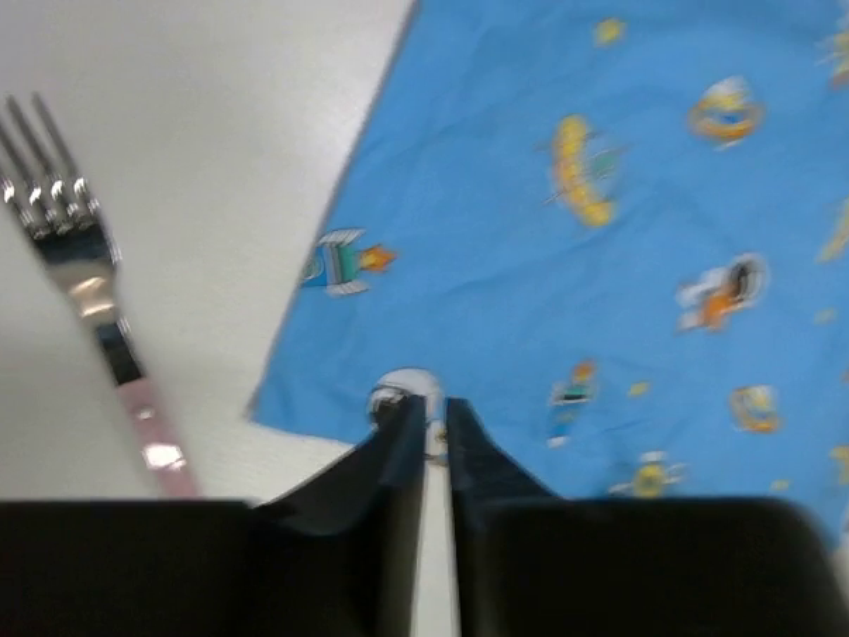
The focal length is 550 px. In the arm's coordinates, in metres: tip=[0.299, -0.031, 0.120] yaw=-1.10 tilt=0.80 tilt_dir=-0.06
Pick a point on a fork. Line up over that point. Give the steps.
Fork: at (51, 200)
Where the gripper would land: (330, 336)
Gap right in the picture ≈ -0.093 m
Gap up in the picture ≈ 0.057 m
Picture right, in the arm's axes = (cos(yaw), sin(yaw)) = (cos(-1.10), sin(-1.10)) = (0.454, -0.891)
Picture up, in the arm's axes = (-sin(yaw), cos(yaw)) = (0.891, 0.454)
Move = gap right * picture right + gap up * picture up = -0.093 * (0.454, -0.891) + 0.057 * (0.891, 0.454) = (0.009, 0.109) m
New position = tip + move = (0.299, -0.031) + (0.009, 0.109) = (0.308, 0.078) m
Distance to move = sqrt(0.009^2 + 0.109^2) = 0.109 m
Lined up already (within 0.02 m)? 0.109 >= 0.02, so no
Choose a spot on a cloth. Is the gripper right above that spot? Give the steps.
Cloth: at (611, 224)
Where the gripper would land: (330, 336)
Gap right in the picture ≈ 0.151 m
Gap up in the picture ≈ 0.046 m
Picture right, in the arm's axes = (cos(yaw), sin(yaw)) = (cos(-1.10), sin(-1.10)) = (0.454, -0.891)
Picture up, in the arm's axes = (-sin(yaw), cos(yaw)) = (0.891, 0.454)
Move = gap right * picture right + gap up * picture up = 0.151 * (0.454, -0.891) + 0.046 * (0.891, 0.454) = (0.110, -0.114) m
New position = tip + move = (0.299, -0.031) + (0.110, -0.114) = (0.409, -0.145) m
Distance to move = sqrt(0.110^2 + (-0.114)^2) = 0.158 m
Lined up (within 0.02 m)? 0.158 >= 0.02, so no
